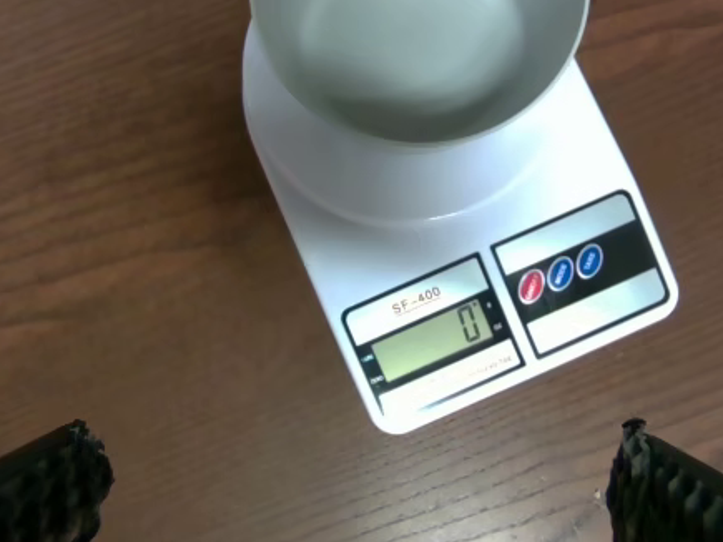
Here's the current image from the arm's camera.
Checking: how far is the point at 167,526 from the point at 198,276?
A) 7.6 centimeters
B) 12.0 centimeters
B
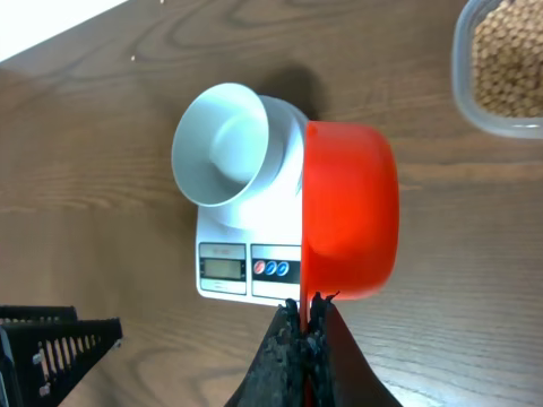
Checking: how far is the point at 256,189 from the point at 35,81?
A) 67.2 centimeters
B) 42.6 centimeters
A
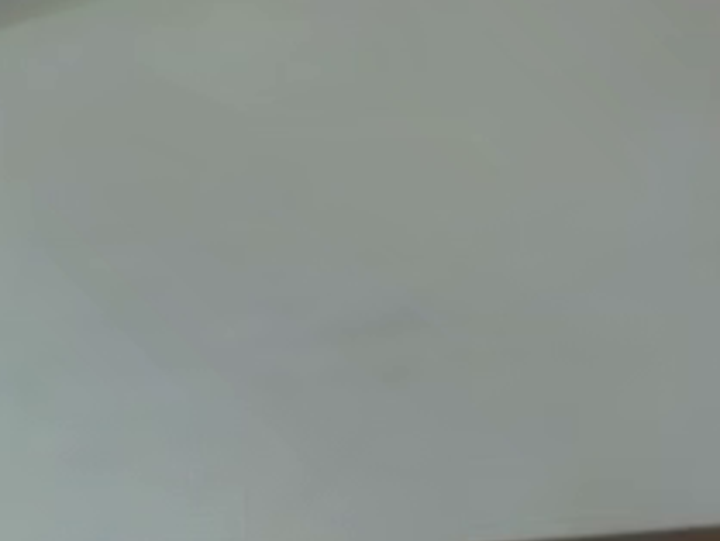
Checking: how far is the point at 322,84 from the point at 249,167?
A) 12.6 centimeters
B) 6.2 centimeters
B
